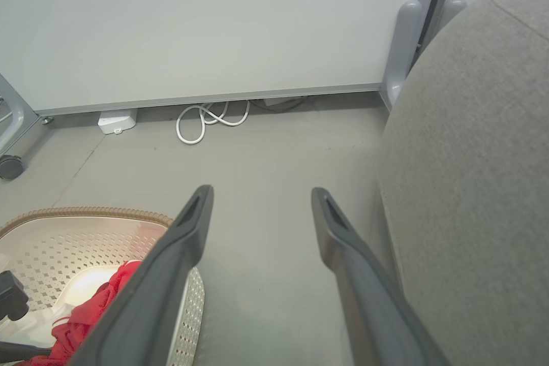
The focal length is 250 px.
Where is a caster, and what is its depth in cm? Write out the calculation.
Pixel: (7, 166)
Edge pixels: (0, 157), (17, 176)
Size in the image = √((17 - 0)² + (176 - 157)²) = 25 px
True size ≈ 5.8 cm
Distance from the camera = focal length × true size / size in the image = 250 × 5.8 / 25 = 58.0 cm
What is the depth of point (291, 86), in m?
0.581
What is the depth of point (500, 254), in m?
0.128
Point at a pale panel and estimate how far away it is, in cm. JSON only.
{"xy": [195, 46], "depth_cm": 51.7}
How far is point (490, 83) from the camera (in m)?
0.153
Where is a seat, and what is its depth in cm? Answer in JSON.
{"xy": [489, 178], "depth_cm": 14.1}
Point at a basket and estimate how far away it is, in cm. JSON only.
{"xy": [77, 210], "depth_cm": 32.4}
